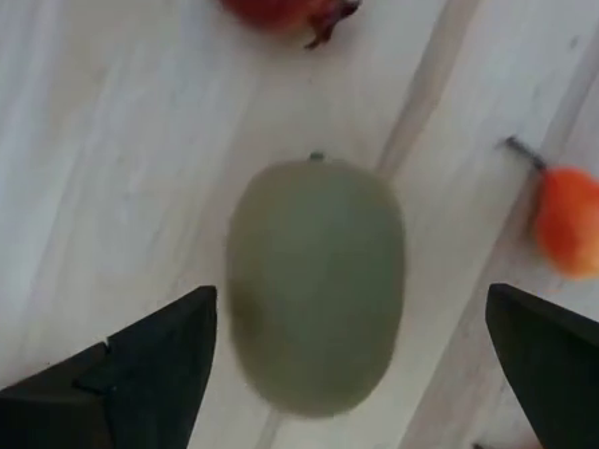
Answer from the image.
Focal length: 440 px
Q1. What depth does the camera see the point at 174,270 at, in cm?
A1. 14.5 cm from the camera.

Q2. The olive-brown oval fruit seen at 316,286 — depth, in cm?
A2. Maybe 9.8 cm.

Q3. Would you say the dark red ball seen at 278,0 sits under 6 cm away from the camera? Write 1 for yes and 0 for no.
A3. 0

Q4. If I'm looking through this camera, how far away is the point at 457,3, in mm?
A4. Its depth is about 133 mm.

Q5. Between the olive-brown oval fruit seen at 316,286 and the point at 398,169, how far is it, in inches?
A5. Best guess: 2.3 in.

